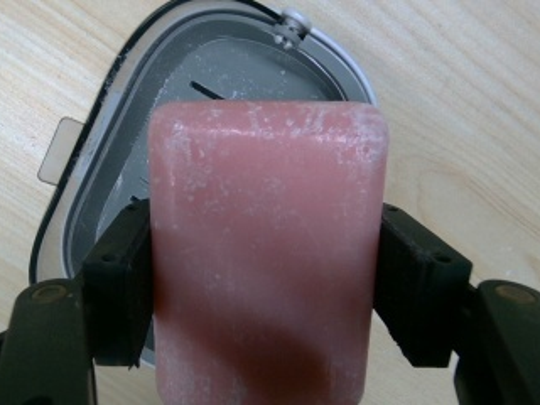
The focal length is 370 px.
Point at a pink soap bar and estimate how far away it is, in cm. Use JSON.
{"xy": [269, 167], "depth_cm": 7.4}
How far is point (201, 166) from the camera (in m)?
0.075
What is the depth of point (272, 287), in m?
0.080
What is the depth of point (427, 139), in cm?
16.1
